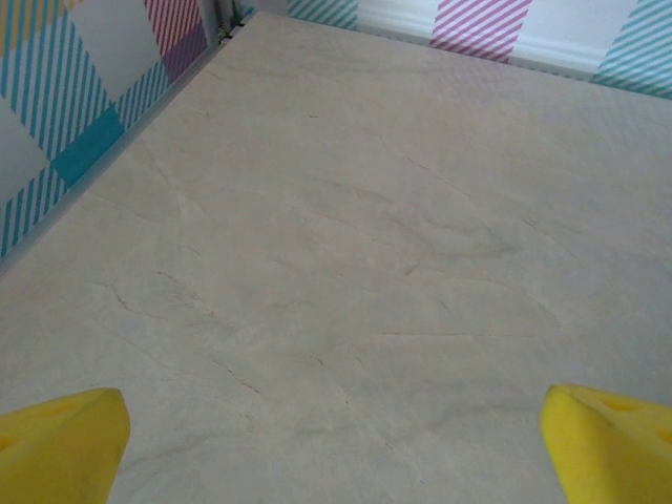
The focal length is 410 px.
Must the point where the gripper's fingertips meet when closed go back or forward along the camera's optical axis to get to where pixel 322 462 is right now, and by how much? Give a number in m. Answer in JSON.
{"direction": "forward", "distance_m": 0.125}

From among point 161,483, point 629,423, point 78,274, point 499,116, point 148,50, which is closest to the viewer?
point 629,423

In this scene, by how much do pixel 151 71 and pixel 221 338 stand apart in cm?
33.1

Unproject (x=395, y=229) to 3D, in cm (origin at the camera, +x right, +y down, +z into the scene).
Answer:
(4.8, -1.8, 30.5)

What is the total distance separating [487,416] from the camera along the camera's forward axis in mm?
232

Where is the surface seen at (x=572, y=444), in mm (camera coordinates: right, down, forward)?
(49, 39, 83)

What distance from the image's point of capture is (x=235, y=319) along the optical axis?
10.33 inches

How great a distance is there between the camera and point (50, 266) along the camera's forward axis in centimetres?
28.1

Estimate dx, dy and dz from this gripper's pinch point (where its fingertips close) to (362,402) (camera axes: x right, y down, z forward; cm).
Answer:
(1.8, 5.0, 14.2)

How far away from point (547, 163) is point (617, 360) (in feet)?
0.56

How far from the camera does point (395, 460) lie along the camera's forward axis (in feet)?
0.72

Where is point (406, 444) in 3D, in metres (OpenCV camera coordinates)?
(0.042, 0.104, 0.223)

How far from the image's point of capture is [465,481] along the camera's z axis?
0.701ft

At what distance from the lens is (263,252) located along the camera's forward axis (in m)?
0.29

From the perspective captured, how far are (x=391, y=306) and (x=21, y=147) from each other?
0.31 m

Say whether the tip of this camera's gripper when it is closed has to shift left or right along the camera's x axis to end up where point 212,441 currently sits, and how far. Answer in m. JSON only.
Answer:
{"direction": "left", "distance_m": 0.064}

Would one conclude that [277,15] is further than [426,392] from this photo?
Yes

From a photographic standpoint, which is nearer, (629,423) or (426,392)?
(629,423)

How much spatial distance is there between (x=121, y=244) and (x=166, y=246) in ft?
0.11

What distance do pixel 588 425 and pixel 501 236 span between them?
0.793 feet

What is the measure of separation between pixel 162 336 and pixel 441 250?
196 mm

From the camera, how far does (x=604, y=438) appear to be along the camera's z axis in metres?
0.07

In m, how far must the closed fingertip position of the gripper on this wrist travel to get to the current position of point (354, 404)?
0.15

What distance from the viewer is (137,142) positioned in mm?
351

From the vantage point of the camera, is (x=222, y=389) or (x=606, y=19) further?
(x=606, y=19)

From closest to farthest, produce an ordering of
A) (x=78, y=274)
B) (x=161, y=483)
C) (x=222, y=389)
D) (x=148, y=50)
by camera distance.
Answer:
(x=161, y=483), (x=222, y=389), (x=78, y=274), (x=148, y=50)

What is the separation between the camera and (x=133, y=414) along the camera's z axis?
9.01 inches
